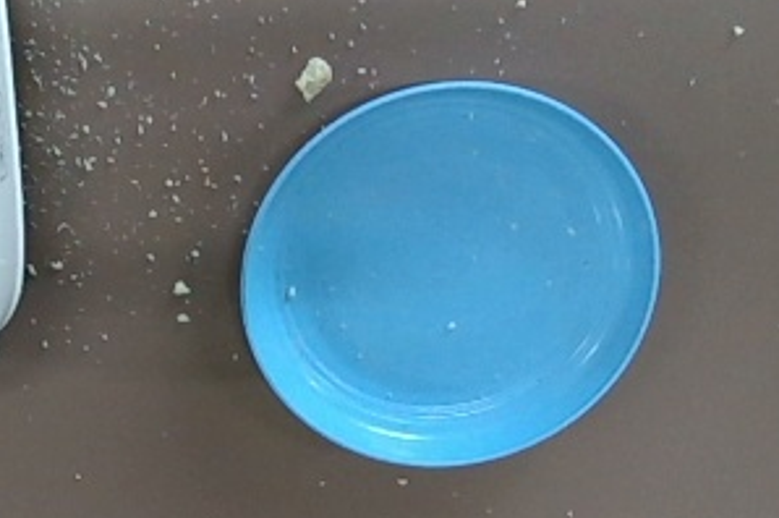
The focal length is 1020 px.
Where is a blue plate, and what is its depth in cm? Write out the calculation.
Location: (456, 252)
Opposite edges: (244, 273), (657, 273)
Apparent size = 657 − 244 = 413 px
True size ≈ 19.6 cm
Distance from the camera = focal length × true size ÷ apparent size = 1020 × 19.6 ÷ 413 = 48.4 cm
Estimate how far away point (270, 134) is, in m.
0.474
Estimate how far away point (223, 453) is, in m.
0.545
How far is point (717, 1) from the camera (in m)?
0.451
